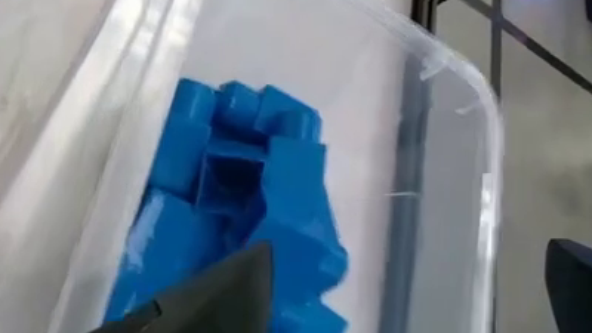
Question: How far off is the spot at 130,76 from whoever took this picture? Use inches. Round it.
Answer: 7 in.

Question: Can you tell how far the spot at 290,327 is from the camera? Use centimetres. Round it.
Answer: 25 cm.

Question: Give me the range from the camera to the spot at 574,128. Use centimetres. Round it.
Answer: 228 cm.

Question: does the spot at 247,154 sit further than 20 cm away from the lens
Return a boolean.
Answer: True

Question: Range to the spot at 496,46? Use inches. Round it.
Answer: 80 in.

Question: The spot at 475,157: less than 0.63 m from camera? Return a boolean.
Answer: True

